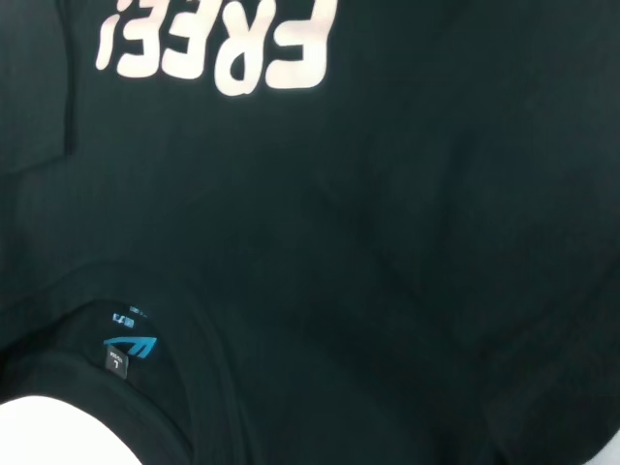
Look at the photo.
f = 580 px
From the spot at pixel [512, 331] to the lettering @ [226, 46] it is 20.0 cm.
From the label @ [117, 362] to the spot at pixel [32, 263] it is 10.3 cm.
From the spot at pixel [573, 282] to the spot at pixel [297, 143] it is 13.2 cm.
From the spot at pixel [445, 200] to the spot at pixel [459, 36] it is 6.6 cm.
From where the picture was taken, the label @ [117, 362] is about 30.5 cm away.
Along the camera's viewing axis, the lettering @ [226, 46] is 30.3 cm out.
